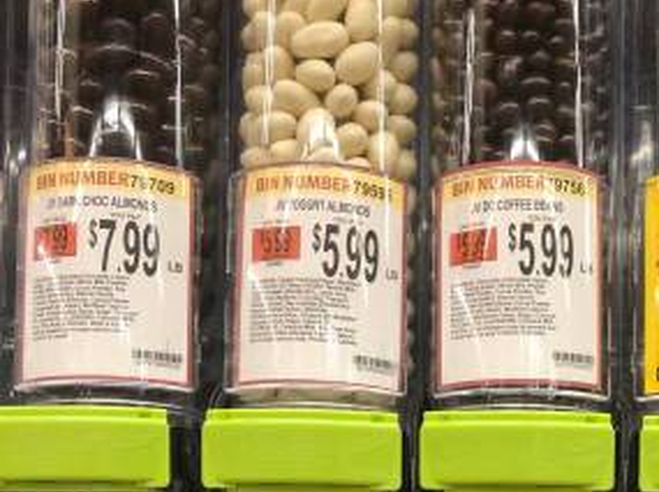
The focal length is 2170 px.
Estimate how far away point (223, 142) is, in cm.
131.7
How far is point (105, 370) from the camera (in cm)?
120.4
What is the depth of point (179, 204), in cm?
123.7
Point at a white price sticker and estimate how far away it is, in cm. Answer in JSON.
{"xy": [519, 278], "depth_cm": 121.4}
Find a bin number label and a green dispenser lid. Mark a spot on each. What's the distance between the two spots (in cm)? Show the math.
Bin number label: at (320, 280), depth ≈ 121.1 cm
Green dispenser lid: at (301, 451), depth ≈ 118.5 cm
Difference in the image plane ≈ 9.7 cm
Depth difference = 121.1 - 118.5 = 2.6 cm
Distance = √(difference in the image plane² + depth difference²) = √(9.7² + 2.6²) = 10.0 cm
